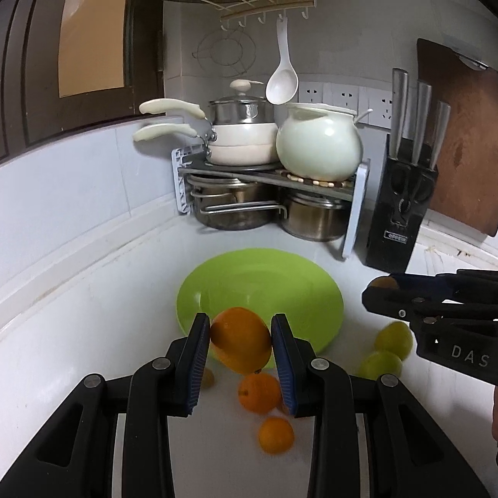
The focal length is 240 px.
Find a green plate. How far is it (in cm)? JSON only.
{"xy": [269, 282], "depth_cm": 35.1}
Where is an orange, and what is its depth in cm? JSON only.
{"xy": [239, 334], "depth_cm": 11.4}
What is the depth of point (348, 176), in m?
0.349
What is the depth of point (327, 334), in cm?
25.1
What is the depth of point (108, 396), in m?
0.062
